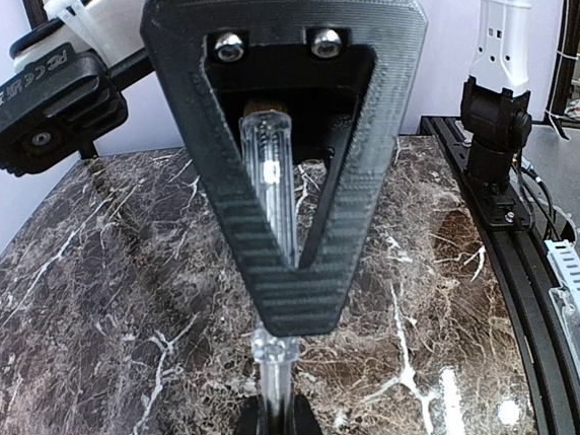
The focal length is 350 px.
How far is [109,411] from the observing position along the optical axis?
0.25m

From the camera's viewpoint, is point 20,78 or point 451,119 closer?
point 20,78

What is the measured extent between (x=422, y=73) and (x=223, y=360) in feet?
1.85

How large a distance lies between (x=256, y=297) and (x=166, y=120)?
66.1 cm

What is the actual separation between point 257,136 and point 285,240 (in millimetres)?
29

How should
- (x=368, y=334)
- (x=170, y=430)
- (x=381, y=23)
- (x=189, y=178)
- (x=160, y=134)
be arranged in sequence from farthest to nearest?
(x=160, y=134)
(x=189, y=178)
(x=368, y=334)
(x=170, y=430)
(x=381, y=23)

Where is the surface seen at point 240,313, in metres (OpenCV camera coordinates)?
(-0.047, 0.094, 0.328)

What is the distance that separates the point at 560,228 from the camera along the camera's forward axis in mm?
360

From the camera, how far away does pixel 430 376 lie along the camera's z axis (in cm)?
25.6

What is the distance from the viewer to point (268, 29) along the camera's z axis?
2.61 inches

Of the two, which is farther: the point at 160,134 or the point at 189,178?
the point at 160,134

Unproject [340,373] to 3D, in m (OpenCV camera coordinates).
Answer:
(0.043, 0.131, 0.271)

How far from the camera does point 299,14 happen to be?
0.07 metres

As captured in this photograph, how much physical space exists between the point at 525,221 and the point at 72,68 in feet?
1.50

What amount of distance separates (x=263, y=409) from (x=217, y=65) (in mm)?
85

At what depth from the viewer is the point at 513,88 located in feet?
1.01

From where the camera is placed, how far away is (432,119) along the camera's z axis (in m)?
0.60

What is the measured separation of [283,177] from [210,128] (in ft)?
0.09

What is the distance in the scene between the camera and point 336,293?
7.2cm

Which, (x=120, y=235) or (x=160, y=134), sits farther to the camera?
(x=160, y=134)

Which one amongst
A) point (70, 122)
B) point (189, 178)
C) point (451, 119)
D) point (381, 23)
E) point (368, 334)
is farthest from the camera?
point (451, 119)

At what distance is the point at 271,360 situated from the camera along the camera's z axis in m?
0.08

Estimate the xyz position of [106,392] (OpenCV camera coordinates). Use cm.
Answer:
(-16.9, 16.4, 26.4)
